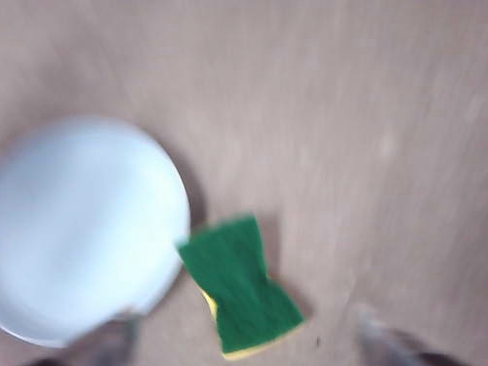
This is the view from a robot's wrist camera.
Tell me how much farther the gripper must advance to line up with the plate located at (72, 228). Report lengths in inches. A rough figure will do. Looks like 10 inches.
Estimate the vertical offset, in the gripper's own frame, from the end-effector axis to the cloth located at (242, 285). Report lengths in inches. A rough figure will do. The gripper should go 3 inches down.
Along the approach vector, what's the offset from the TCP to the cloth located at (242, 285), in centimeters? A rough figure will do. 18 centimeters along the approach axis.
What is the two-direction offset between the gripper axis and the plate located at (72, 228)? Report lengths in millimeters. It's 158 millimeters left and 68 millimeters down.
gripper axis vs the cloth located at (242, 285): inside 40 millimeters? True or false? False.
